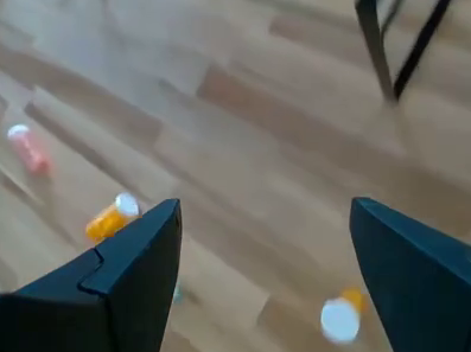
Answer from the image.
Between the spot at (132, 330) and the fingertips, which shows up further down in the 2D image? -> the spot at (132, 330)
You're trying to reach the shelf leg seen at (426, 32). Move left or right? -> right
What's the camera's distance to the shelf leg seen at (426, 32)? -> 33.7cm
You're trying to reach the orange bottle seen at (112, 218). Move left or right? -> left
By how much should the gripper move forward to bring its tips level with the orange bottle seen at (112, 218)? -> 27.8cm
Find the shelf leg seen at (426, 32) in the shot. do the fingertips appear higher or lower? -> lower
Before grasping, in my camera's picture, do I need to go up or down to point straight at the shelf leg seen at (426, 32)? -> up
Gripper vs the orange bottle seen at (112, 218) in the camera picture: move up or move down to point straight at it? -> down
